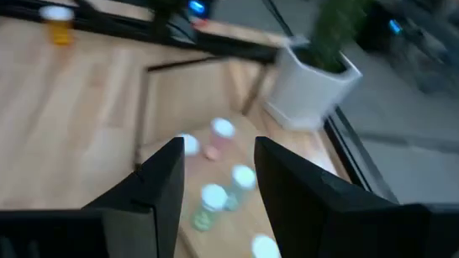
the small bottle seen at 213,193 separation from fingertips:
18cm
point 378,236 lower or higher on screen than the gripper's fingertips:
lower
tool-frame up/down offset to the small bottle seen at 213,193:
13cm down
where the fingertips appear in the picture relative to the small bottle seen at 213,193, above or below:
above
